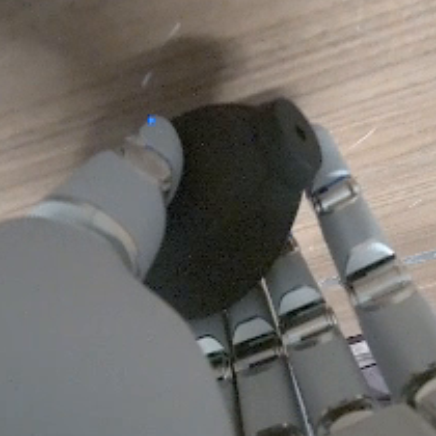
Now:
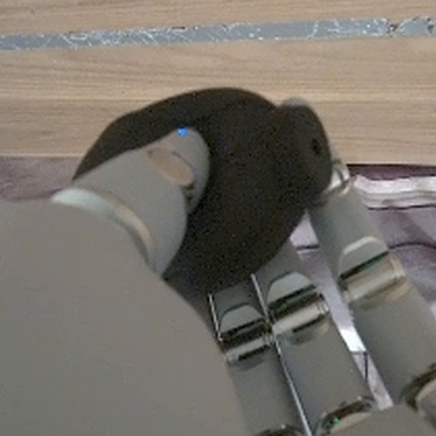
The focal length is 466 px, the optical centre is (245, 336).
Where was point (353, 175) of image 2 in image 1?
hidden
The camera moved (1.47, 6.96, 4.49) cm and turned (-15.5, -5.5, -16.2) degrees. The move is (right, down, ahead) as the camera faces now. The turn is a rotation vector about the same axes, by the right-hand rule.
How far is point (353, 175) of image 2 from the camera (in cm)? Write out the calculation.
Match in image 1: hidden, so can't triangulate
Depth by eye ≈ 58.1 cm
